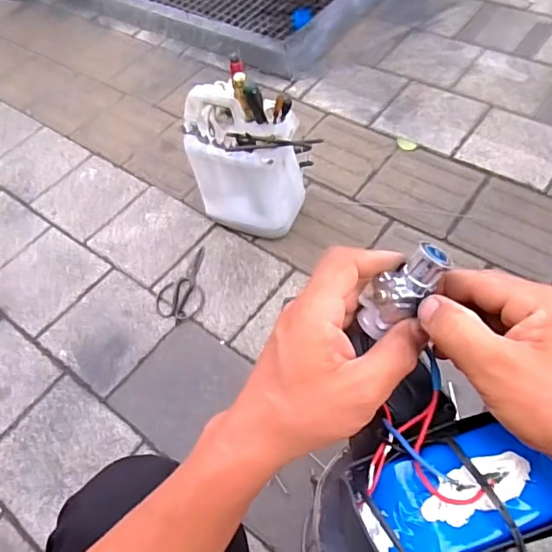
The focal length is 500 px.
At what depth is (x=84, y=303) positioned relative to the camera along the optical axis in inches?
46.46

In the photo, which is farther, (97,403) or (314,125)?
(314,125)

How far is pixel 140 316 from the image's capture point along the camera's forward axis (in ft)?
3.76

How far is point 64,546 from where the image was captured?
1.303 ft

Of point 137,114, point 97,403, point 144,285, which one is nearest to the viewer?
point 97,403

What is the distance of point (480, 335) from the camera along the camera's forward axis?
281 millimetres

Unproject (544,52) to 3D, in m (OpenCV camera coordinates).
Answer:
(0.777, -0.648, 1.448)

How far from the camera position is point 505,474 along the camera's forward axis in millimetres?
326

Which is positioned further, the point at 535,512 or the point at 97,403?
the point at 97,403

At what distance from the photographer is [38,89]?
1.69m

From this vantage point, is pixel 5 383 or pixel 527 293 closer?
pixel 527 293

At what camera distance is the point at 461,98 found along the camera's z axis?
4.600ft

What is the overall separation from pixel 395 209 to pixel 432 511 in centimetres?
98.6

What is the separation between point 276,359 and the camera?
306 millimetres

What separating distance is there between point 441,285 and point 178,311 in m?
0.88

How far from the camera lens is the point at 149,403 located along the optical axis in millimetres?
1028

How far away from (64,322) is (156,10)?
121.4cm

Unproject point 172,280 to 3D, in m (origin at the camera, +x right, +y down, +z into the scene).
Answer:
(-0.244, 0.011, 1.193)

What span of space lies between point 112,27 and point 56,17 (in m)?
0.25

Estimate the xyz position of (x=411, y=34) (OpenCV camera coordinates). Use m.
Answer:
(0.426, -0.756, 1.570)

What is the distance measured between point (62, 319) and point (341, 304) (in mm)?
1020

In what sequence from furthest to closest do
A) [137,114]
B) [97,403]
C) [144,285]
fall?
1. [137,114]
2. [144,285]
3. [97,403]

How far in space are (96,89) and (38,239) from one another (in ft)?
2.00
